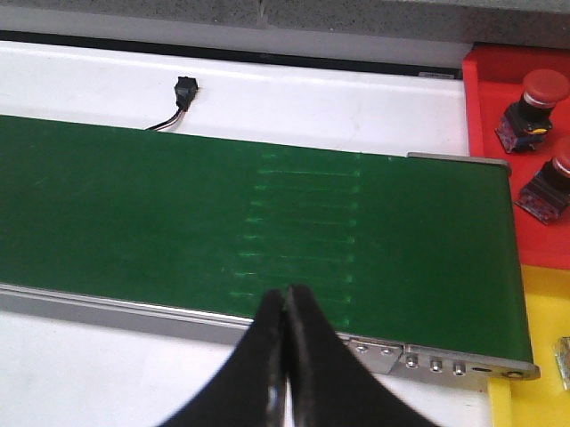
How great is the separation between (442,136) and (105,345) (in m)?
0.36

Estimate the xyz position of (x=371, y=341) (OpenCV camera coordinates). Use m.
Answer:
(0.055, 0.085, 0.272)

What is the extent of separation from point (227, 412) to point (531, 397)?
0.33m

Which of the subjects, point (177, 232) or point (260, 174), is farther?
point (260, 174)

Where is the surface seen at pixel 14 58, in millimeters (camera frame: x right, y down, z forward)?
(-325, -177, 538)

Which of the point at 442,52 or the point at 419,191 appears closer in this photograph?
the point at 419,191

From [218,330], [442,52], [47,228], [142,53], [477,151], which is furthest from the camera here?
[142,53]

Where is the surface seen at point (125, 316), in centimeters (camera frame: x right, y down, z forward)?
(-11.1, 8.0, 31.2)

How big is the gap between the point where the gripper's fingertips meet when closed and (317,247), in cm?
19.3

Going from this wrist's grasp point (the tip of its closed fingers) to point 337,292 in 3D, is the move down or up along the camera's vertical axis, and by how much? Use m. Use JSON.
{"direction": "down", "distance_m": 0.027}

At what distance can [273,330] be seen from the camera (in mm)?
89

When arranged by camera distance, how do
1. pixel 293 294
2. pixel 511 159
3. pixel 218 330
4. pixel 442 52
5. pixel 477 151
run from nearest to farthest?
pixel 293 294
pixel 218 330
pixel 477 151
pixel 511 159
pixel 442 52

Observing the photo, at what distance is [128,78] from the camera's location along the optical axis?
1.674 ft

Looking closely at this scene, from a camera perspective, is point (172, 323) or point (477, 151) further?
point (477, 151)

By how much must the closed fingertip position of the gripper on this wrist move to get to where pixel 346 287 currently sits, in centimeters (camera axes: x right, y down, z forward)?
(4.0, 2.4, 17.5)

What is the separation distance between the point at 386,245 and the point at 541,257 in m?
0.13

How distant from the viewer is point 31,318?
359mm

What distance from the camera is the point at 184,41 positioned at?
20.45 inches

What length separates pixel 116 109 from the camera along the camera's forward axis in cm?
48.4

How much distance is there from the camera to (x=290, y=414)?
9.3 centimetres

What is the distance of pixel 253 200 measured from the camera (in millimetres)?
331

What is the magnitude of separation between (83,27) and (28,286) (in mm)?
357

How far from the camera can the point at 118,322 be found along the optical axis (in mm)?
331

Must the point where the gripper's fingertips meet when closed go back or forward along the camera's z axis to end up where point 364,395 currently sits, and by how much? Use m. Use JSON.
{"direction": "back", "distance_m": 0.050}

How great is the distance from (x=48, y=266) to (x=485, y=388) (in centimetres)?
31.8

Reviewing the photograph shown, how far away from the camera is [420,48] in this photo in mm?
467

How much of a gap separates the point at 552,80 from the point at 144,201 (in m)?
0.35
